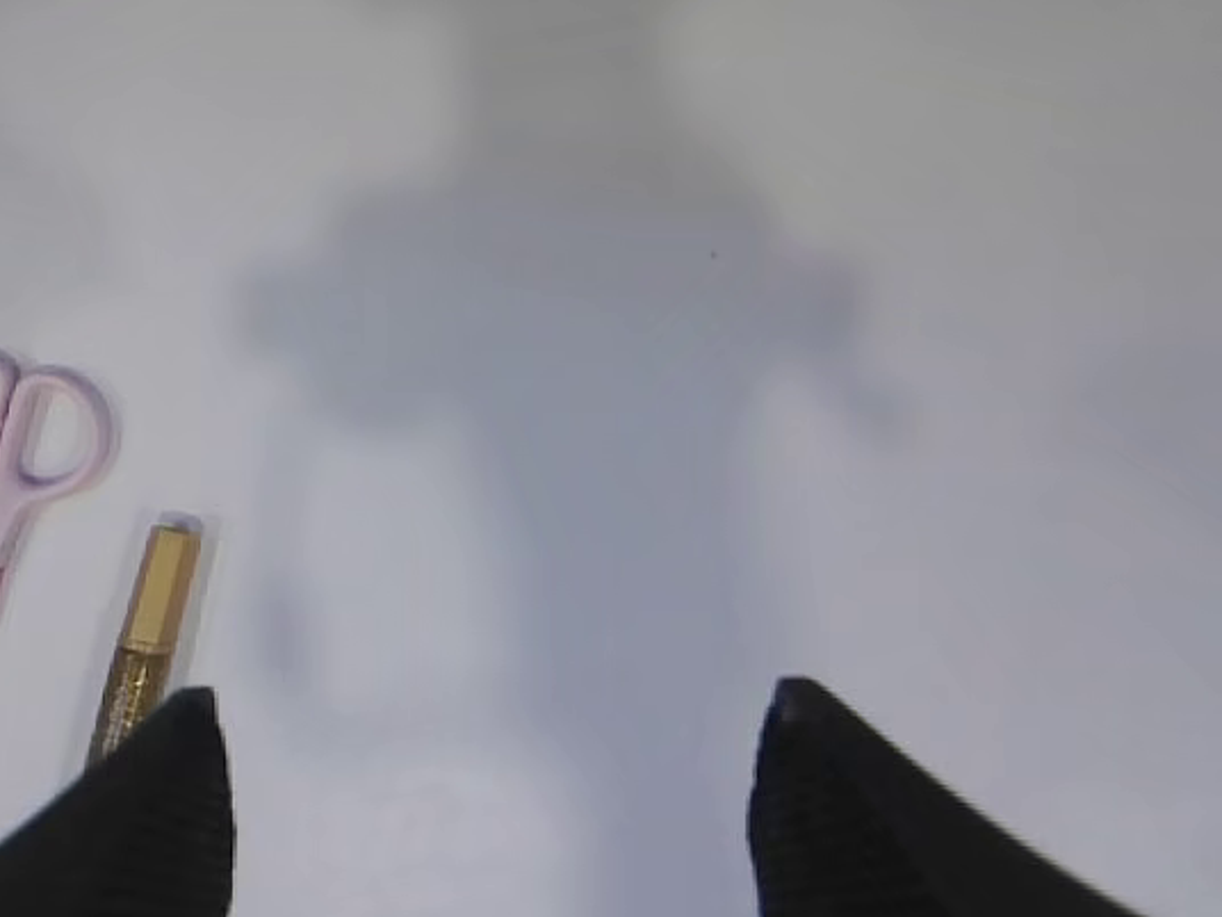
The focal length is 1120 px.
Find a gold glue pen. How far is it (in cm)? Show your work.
Position in the image: (147, 637)
Opposite edges: (119, 636), (176, 652)
Apparent size = √((176 − 119)² + (652 − 636)²) = 59 px
Actual size ≈ 1.5 cm
Depth = focal length × actual size ÷ apparent size = 1120 × 1.5 ÷ 59 = 28.5 cm
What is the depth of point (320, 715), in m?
0.305
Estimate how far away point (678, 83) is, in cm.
30.8
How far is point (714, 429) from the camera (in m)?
0.307
